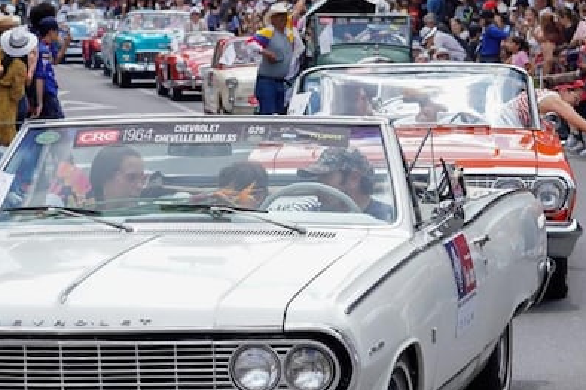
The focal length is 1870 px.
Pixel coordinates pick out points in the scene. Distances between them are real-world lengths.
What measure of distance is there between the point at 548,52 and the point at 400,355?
20.4 m

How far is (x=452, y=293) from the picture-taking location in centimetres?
737

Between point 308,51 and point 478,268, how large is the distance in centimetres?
1824

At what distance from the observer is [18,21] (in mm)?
16961

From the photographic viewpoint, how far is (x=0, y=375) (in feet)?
20.1

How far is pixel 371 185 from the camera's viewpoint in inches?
298

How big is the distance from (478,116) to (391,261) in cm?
661

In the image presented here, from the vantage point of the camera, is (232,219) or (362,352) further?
(232,219)

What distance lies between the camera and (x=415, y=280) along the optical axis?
6844 mm

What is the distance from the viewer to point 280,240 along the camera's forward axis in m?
7.03

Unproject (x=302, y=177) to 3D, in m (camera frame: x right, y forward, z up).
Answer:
(0.04, 7.66, 0.07)

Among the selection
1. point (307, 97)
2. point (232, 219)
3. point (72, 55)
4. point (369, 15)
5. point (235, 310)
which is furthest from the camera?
point (72, 55)

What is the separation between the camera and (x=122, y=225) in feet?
23.9

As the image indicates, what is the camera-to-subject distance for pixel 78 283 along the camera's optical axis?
631cm

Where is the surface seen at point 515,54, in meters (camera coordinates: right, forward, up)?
(3.26, 27.32, 2.06)

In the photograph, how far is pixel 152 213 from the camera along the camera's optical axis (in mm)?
7477

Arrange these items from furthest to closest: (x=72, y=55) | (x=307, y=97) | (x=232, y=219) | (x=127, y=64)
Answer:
1. (x=72, y=55)
2. (x=127, y=64)
3. (x=307, y=97)
4. (x=232, y=219)

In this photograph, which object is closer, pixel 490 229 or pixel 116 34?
pixel 490 229

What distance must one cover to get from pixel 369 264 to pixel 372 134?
1.29 meters

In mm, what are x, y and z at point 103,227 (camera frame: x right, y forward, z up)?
(-746, 7350, -126)

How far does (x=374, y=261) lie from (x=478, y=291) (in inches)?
52.8

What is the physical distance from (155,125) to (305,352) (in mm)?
2139

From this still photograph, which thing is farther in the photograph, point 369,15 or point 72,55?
point 72,55
